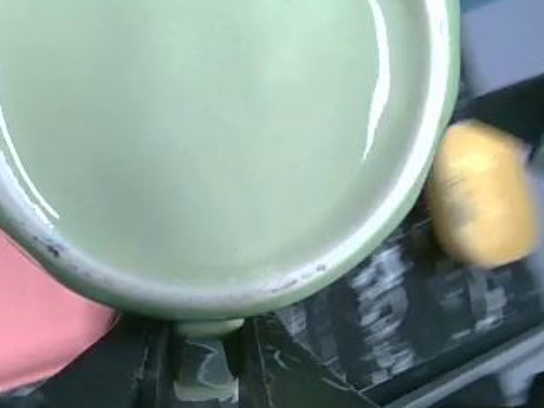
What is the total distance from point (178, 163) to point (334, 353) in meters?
0.450

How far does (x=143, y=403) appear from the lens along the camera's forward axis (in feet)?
0.267

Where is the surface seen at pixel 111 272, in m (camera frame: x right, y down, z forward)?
(-0.024, 0.010, 0.095)

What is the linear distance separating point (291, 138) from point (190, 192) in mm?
17

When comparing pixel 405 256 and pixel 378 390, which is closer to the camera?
pixel 378 390

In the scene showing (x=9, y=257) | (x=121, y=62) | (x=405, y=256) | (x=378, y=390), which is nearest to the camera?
(x=121, y=62)

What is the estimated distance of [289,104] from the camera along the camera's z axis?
0.095 m

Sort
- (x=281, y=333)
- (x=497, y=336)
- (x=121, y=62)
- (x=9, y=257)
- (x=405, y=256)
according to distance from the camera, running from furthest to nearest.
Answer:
1. (x=497, y=336)
2. (x=405, y=256)
3. (x=9, y=257)
4. (x=281, y=333)
5. (x=121, y=62)

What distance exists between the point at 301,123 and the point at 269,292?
0.086 feet

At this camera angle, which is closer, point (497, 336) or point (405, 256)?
point (405, 256)

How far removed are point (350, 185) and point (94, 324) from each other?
32.6 centimetres

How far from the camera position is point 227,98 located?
93 millimetres

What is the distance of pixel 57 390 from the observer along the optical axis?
0.267 feet

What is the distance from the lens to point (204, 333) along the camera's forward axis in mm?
114

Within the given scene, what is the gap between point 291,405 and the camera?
3.12 inches

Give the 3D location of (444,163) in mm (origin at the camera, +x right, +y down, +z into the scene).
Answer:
(161, -38, 630)

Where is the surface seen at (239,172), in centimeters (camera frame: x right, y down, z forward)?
(-0.5, -0.5, 9.6)

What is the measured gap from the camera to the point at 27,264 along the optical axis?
1.230 feet

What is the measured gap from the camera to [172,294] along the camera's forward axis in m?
0.098

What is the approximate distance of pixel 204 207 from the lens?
96mm

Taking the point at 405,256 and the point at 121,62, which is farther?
the point at 405,256

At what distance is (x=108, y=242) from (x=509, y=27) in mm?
799

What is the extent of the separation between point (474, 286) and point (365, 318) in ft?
0.549
